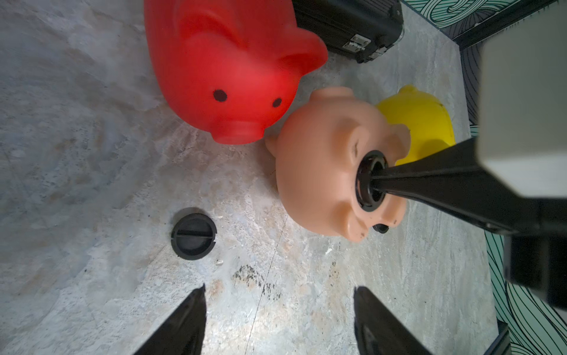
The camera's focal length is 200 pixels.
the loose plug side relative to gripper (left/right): left
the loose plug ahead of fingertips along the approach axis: 2.7 in
